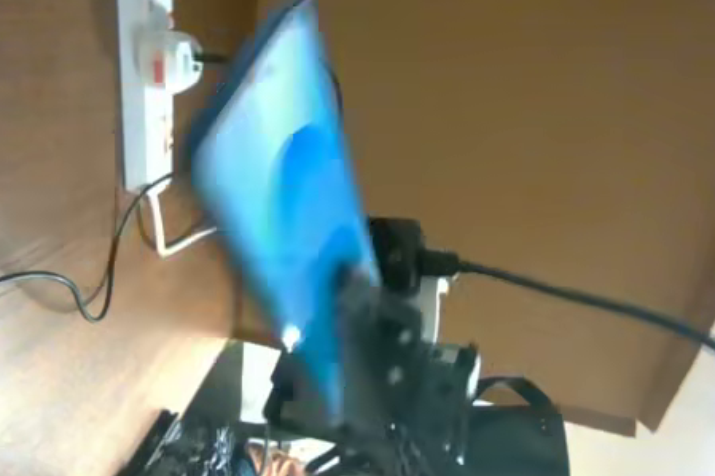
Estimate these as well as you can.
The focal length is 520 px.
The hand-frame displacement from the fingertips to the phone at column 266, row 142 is 0.5 inches left, 1.6 inches up and 2.8 inches forward.
